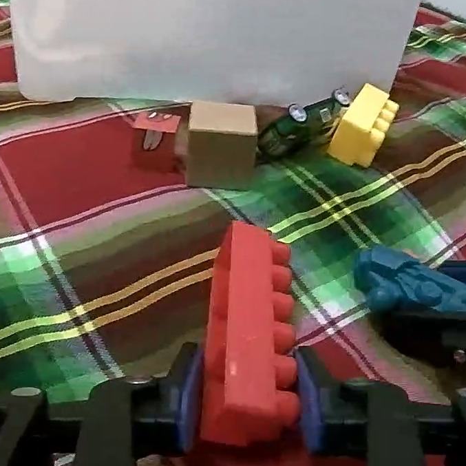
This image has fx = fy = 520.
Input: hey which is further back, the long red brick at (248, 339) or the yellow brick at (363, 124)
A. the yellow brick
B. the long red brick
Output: A. the yellow brick
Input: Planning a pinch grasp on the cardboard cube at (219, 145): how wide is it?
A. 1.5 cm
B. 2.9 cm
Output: B. 2.9 cm
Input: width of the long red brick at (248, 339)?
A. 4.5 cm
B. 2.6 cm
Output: B. 2.6 cm
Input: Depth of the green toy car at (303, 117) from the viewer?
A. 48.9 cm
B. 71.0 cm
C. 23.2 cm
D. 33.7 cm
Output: C. 23.2 cm
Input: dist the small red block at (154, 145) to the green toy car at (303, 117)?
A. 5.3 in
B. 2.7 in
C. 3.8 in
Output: B. 2.7 in
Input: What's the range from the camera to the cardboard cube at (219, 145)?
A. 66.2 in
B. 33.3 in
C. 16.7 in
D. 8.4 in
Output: D. 8.4 in
